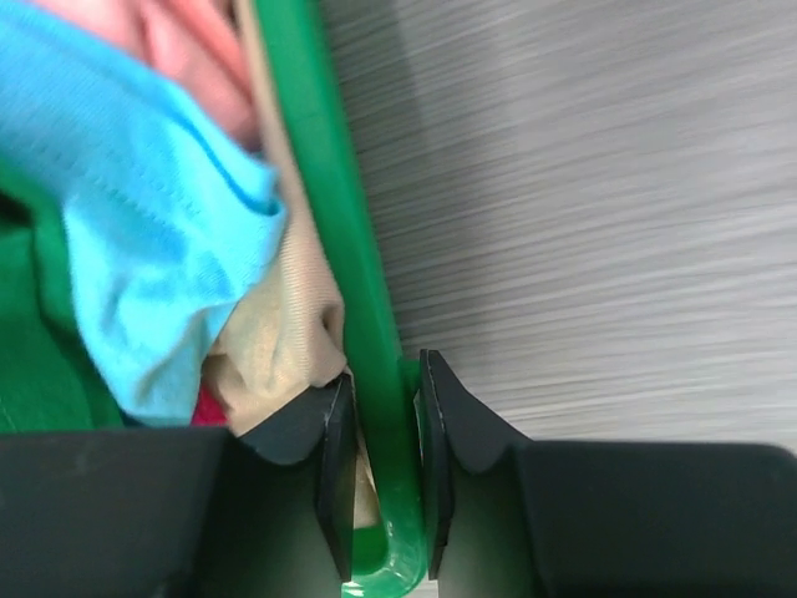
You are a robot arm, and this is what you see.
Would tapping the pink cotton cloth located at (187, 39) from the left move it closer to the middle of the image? Yes
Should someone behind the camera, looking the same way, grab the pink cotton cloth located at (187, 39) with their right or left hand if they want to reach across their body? Right
